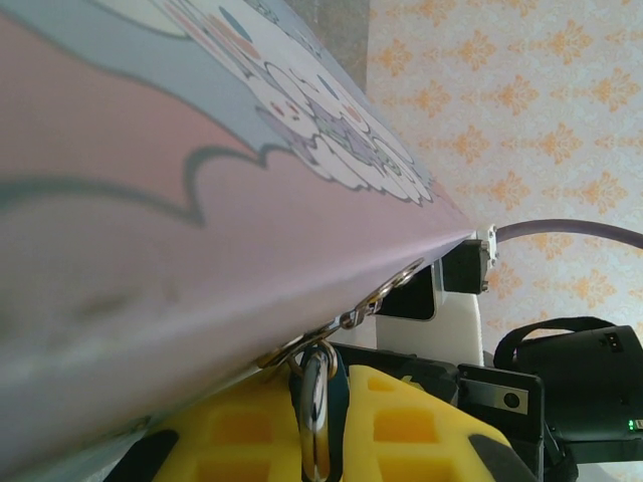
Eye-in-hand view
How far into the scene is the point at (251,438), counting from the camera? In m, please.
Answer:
Approx. 0.071 meters
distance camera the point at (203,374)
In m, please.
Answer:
Approx. 0.060 meters
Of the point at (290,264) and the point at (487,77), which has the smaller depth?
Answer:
The point at (290,264)
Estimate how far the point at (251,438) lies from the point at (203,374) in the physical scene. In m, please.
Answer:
Approx. 0.020 meters
